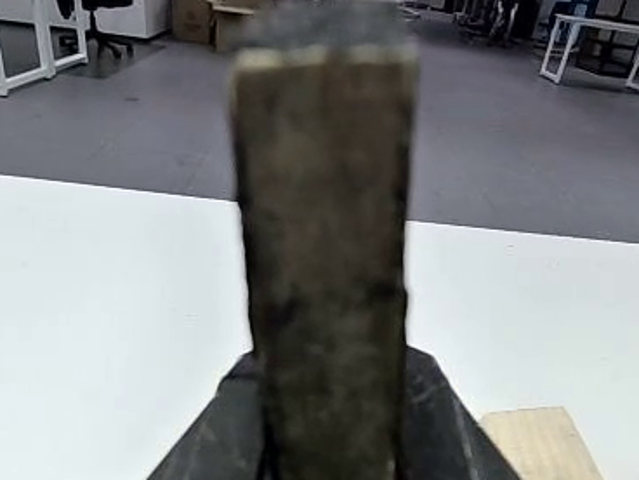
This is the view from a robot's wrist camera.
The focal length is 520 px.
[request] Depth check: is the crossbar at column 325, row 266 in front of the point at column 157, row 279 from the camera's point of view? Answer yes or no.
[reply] yes
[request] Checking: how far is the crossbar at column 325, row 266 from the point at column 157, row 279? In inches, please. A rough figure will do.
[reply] 10 inches
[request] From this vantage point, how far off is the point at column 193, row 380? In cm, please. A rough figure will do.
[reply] 22 centimeters
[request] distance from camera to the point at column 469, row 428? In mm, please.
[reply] 65 millimeters
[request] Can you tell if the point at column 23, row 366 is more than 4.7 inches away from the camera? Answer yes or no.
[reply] yes
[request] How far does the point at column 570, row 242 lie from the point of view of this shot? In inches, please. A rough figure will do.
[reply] 15 inches
